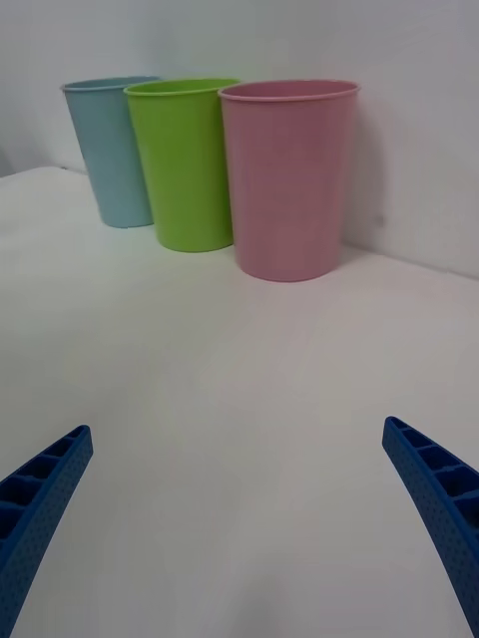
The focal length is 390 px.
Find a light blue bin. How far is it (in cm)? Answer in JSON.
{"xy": [111, 150], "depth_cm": 62.3}
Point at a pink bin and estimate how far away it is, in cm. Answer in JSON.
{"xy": [290, 179], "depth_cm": 44.6}
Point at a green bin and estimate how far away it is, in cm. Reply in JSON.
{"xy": [184, 163], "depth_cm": 53.2}
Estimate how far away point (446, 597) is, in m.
0.230
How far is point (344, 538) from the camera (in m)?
0.259
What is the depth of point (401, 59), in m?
0.452
